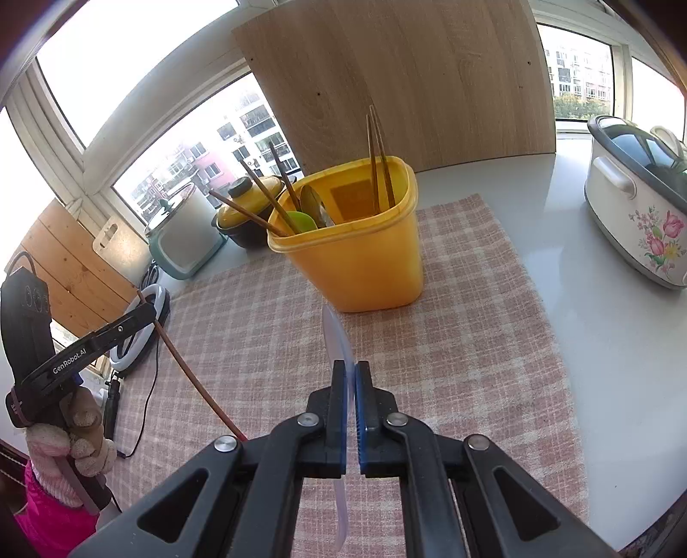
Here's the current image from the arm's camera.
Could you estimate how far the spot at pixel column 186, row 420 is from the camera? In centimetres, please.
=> 32.4
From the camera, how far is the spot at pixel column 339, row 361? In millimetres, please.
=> 120
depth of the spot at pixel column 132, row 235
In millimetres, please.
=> 633
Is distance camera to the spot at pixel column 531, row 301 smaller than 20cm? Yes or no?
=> No.
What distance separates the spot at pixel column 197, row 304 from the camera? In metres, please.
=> 0.474
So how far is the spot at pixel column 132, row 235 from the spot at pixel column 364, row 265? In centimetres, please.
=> 83.0
